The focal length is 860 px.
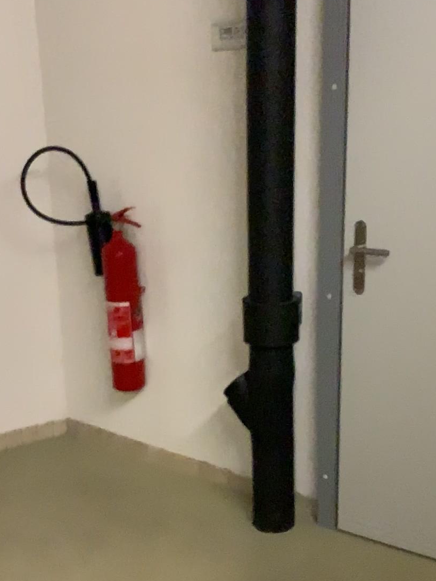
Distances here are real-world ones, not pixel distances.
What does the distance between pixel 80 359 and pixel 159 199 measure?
2.97 ft

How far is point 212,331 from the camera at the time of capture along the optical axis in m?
3.25

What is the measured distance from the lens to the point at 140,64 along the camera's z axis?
325 cm

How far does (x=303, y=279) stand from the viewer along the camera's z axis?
2.91m

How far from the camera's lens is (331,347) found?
2.93m

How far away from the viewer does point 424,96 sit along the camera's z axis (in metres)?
2.48

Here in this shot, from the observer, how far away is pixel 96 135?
11.4 feet

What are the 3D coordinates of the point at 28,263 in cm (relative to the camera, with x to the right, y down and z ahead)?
(-81, -11, 372)

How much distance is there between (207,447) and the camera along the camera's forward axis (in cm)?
337

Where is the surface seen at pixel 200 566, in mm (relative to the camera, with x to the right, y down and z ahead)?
(-59, 905, 2746)

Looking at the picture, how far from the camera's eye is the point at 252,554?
9.22ft

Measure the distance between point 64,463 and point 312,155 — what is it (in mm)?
1680

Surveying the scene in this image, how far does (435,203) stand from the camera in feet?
8.26

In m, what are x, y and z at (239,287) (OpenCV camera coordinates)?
(0.08, -0.01, 3.10)
